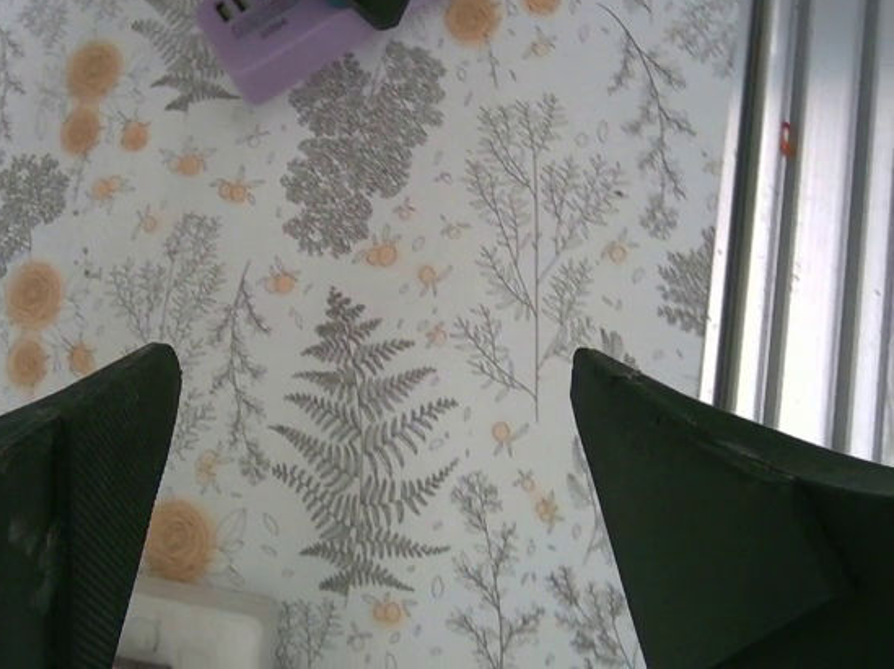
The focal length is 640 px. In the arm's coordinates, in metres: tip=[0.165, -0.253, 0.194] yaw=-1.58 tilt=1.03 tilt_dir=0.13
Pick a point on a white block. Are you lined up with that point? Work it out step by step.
White block: pixel (186, 629)
Where the gripper would land if lowered vertically: (460, 368)
Gap right in the picture ≈ -0.133 m
Gap up in the picture ≈ -0.127 m
Picture right, in the arm's axes = (cos(yaw), sin(yaw)) = (cos(-1.58), sin(-1.58)) = (-0.009, -1.000)
Picture up, in the arm's axes = (-sin(yaw), cos(yaw)) = (1.000, -0.009)
Move = gap right × picture right + gap up × picture up = -0.133 × (-0.009, -1.000) + (-0.127) × (1.000, -0.009) = (-0.126, 0.134) m
New position = tip + move = (0.165, -0.253) + (-0.126, 0.134) = (0.039, -0.119) m
Length of the move = √((-0.126)² + 0.134²) = 0.184 m
Lined up (within 0.02 m)? 0.184 ≥ 0.02, so no
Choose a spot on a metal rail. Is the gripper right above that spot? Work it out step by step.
Metal rail: pixel (813, 165)
Where the gripper would land if lowered vertically: (460, 368)
Gap right in the picture ≈ 0.173 m
Gap up in the picture ≈ 0.098 m
Picture right, in the arm's axes = (cos(yaw), sin(yaw)) = (cos(-1.58), sin(-1.58)) = (-0.009, -1.000)
Picture up, in the arm's axes = (-sin(yaw), cos(yaw)) = (1.000, -0.009)
Move = gap right × picture right + gap up × picture up = 0.173 × (-0.009, -1.000) + 0.098 × (1.000, -0.009) = (0.096, -0.174) m
New position = tip + move = (0.165, -0.253) + (0.096, -0.174) = (0.261, -0.427) m
Length of the move = √(0.096² + (-0.174)²) = 0.199 m
Lined up (within 0.02 m)? 0.199 ≥ 0.02, so no
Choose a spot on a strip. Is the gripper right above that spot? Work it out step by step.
Strip: pixel (284, 26)
Where the gripper would land if lowered vertically: (460, 368)
Gap right in the picture ≈ -0.072 m
Gap up in the picture ≈ 0.160 m
Picture right, in the arm's axes = (cos(yaw), sin(yaw)) = (cos(-1.58), sin(-1.58)) = (-0.009, -1.000)
Picture up, in the arm's axes = (-sin(yaw), cos(yaw)) = (1.000, -0.009)
Move = gap right × picture right + gap up × picture up = -0.072 × (-0.009, -1.000) + 0.160 × (1.000, -0.009) = (0.161, 0.071) m
New position = tip + move = (0.165, -0.253) + (0.161, 0.071) = (0.326, -0.182) m
Length of the move = √(0.161² + 0.071²) = 0.176 m
Lined up (within 0.02 m)? 0.176 ≥ 0.02, so no
